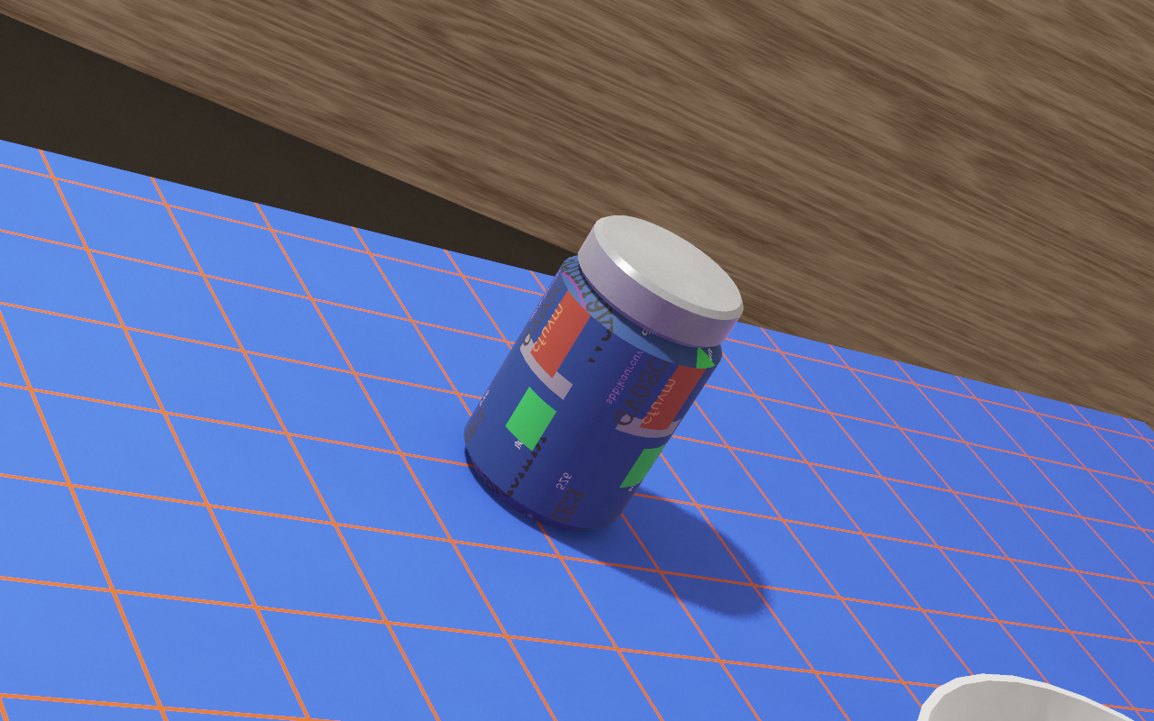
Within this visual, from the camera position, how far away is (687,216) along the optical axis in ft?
11.810

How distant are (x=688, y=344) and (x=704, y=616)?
0.321 feet

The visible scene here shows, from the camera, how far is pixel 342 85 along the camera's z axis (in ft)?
11.085

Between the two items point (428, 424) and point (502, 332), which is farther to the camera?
point (502, 332)

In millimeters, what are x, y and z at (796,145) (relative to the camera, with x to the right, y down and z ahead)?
(354, -347, 3564)

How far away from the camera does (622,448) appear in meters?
0.724

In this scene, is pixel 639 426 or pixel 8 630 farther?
pixel 639 426

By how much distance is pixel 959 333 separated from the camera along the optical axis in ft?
12.500

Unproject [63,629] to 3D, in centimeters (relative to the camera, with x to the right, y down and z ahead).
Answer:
(-13.1, 6.9, 56.5)

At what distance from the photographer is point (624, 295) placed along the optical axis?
0.704 meters

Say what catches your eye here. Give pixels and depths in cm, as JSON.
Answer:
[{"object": "jar", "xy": [602, 374], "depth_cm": 71.0}]

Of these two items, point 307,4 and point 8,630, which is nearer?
point 8,630

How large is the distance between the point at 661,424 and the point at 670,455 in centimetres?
11.2

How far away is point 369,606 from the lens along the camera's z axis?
645 millimetres

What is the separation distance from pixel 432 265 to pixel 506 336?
46 mm

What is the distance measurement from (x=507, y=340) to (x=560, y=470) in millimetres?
132

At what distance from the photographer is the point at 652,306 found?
0.702 meters

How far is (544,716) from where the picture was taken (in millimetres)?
645
